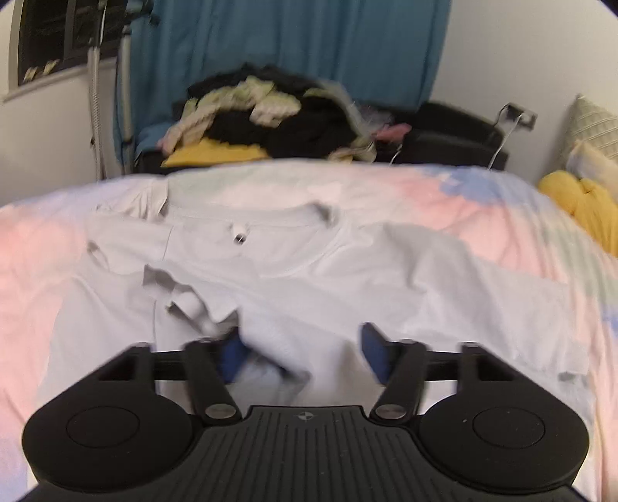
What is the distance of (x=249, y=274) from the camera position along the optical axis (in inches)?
9.63

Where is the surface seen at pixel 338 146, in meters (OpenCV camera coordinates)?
(0.113, -0.396, 0.962)

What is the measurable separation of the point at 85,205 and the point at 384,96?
1624mm

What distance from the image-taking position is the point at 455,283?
0.23 meters

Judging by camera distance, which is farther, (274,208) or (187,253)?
(274,208)

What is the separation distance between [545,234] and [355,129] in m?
0.82

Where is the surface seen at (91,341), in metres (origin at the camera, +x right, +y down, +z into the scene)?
(-0.157, 0.060, 0.163)

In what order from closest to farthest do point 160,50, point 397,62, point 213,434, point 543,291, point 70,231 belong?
point 213,434 → point 70,231 → point 543,291 → point 160,50 → point 397,62

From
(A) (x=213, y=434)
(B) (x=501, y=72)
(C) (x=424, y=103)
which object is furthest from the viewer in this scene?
(C) (x=424, y=103)

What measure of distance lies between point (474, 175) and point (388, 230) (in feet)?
1.38

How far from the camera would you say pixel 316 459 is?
47 mm

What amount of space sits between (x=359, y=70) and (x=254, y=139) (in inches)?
33.22

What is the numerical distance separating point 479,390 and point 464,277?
7.40 inches

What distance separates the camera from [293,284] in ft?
0.83

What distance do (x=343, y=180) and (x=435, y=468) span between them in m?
0.41

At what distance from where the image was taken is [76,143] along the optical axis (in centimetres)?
94.9

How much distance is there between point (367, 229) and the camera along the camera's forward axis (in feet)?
1.07

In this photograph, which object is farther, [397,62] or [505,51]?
[397,62]

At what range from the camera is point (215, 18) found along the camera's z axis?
873 mm

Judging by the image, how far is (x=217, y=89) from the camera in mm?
1010

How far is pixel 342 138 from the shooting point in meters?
0.97

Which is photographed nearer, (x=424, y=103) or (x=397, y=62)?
(x=397, y=62)

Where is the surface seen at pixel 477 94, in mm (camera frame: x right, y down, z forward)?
(939, -904, 1188)
